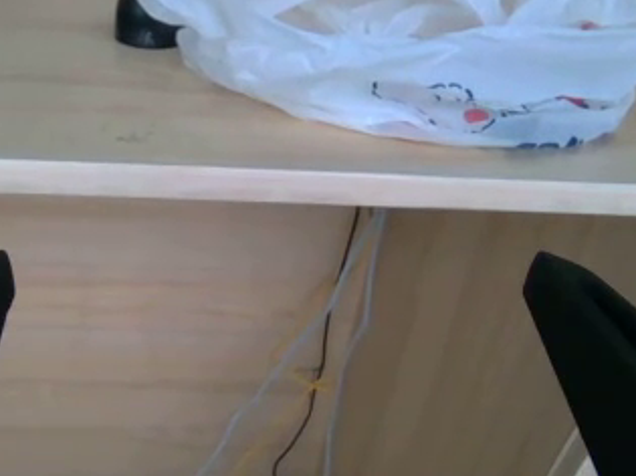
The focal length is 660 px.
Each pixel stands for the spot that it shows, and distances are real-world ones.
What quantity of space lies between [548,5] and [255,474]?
940mm

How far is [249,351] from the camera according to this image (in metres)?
0.991

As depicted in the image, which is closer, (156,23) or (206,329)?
(156,23)

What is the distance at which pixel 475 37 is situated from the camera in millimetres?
372

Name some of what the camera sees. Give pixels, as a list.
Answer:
- shopping bag (429,25)

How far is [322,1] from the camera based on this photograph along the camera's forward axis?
49.5 cm

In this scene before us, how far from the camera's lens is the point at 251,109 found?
0.409 meters

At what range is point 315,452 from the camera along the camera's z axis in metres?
1.136

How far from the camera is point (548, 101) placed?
1.277 feet

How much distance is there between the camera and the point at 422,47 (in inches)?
14.42

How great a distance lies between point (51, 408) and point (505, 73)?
0.888 meters

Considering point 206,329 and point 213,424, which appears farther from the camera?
point 213,424

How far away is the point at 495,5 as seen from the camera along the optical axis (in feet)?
1.583

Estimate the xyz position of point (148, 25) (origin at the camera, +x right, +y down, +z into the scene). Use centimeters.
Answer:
(-12.1, -15.1, 46.1)

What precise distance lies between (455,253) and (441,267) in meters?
0.032

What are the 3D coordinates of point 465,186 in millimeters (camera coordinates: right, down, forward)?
(83, -29, 395)

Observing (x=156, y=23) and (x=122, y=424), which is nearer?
(x=156, y=23)

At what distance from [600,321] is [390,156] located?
11.38 inches
